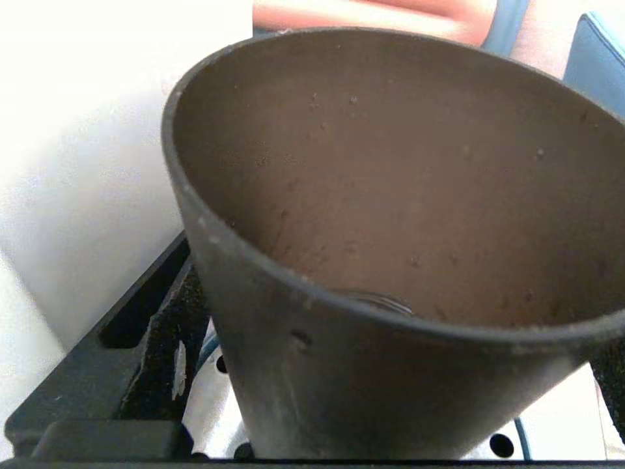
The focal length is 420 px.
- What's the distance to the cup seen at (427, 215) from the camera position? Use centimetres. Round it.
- Looks like 16 centimetres.
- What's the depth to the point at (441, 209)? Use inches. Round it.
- Around 6 inches.
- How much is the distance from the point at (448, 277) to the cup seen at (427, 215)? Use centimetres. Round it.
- Just about 3 centimetres.
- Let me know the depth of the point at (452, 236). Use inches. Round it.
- Depth: 6 inches.
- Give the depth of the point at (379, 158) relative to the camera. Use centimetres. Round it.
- 16 centimetres from the camera.
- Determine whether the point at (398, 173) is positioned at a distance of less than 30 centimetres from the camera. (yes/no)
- Yes.
